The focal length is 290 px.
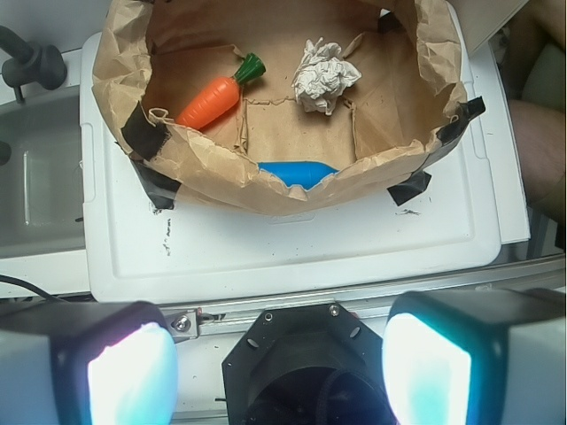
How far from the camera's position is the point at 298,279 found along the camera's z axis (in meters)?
0.281

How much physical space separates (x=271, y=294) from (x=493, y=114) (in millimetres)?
297

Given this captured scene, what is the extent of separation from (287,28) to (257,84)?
6.8cm

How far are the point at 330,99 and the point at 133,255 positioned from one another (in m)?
0.243

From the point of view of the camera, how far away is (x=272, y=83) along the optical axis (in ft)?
0.972

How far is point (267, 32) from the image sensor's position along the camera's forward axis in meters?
0.296

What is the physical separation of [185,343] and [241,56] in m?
0.295

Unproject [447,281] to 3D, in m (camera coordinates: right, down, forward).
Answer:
(0.176, 0.064, 0.280)

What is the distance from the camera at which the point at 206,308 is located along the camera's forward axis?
28.1 cm

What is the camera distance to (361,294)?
0.280 metres

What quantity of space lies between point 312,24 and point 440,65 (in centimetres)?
16.0

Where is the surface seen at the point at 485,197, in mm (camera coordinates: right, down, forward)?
(219, -19, 283)

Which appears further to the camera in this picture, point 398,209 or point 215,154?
point 398,209

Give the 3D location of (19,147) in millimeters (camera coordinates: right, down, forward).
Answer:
(-289, -80, 313)

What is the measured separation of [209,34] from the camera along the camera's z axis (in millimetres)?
291

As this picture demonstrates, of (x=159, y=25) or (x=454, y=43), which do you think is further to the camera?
(x=159, y=25)

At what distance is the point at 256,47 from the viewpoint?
0.299 m

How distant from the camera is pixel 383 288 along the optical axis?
0.280m

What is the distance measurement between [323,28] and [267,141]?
13.5 cm

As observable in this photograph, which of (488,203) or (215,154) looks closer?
(215,154)

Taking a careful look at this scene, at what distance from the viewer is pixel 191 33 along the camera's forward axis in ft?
0.939
